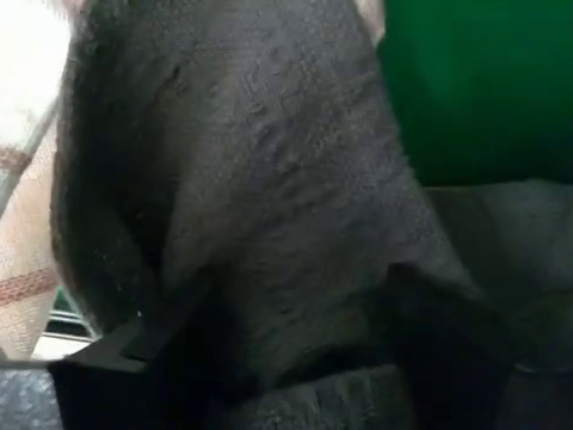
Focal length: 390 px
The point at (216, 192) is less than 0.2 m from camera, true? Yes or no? Yes
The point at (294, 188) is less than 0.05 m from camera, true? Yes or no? No
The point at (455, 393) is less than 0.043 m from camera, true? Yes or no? No
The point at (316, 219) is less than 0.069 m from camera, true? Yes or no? No
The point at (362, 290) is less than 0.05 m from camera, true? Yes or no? No
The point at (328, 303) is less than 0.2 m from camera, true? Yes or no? Yes
